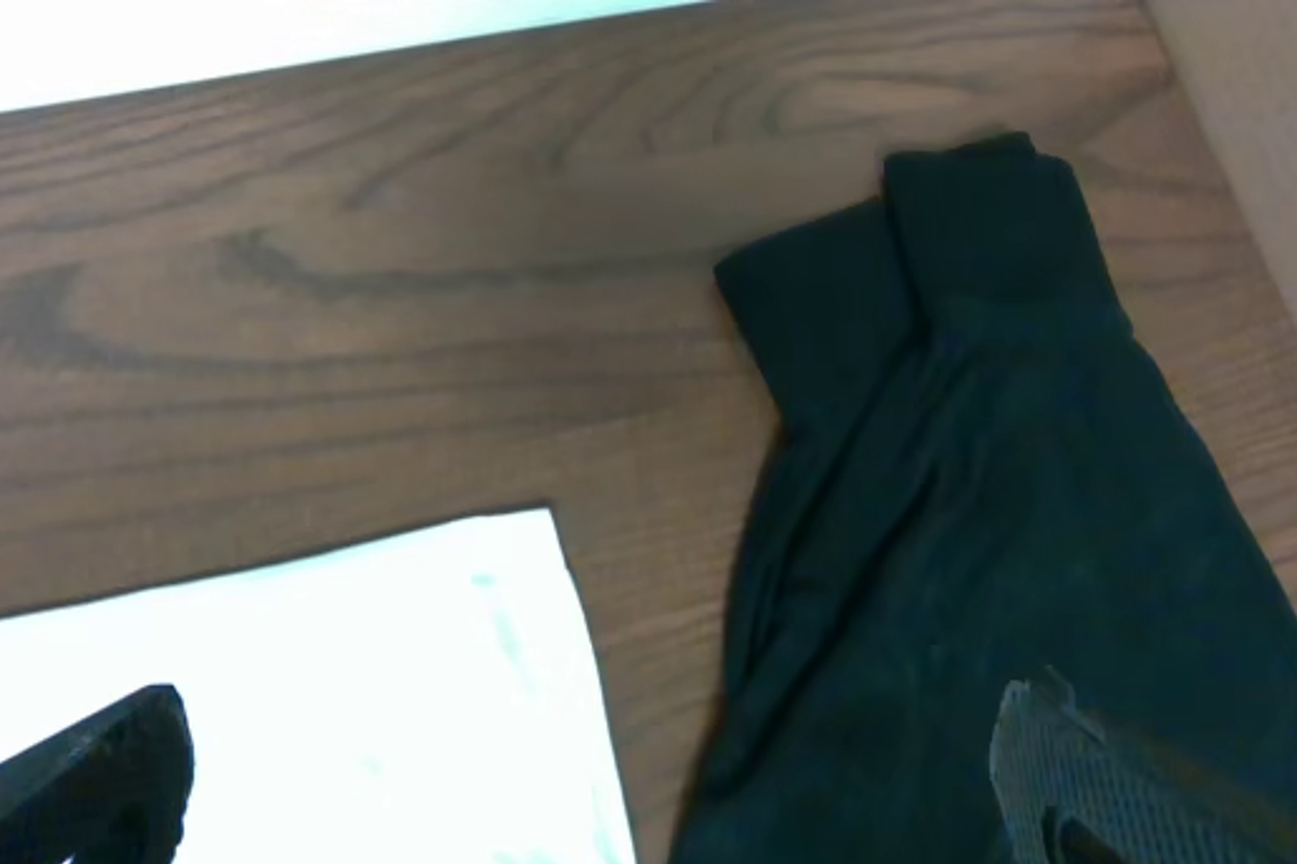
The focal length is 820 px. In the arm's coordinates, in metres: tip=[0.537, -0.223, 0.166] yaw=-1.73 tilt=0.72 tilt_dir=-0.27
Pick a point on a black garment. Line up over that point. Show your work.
Black garment: at (970, 507)
Where the gripper would land: (532, 710)
Gap right in the picture ≈ 0.152 m
Gap up in the picture ≈ 0.069 m
Picture right, in the arm's axes = (cos(yaw), sin(yaw)) = (cos(-1.73), sin(-1.73)) = (-0.159, -0.987)
Picture up, in the arm's axes = (-sin(yaw), cos(yaw)) = (0.987, -0.159)
Move = gap right × picture right + gap up × picture up = 0.152 × (-0.159, -0.987) + 0.069 × (0.987, -0.159) = (0.044, -0.161) m
Target = tip + move = (0.537, -0.223) + (0.044, -0.161) = (0.581, -0.384) m
Distance to move = √(0.044² + (-0.161)²) = 0.167 m
Already lined up (within 0.02 m)? 0.167 ≥ 0.02, so no
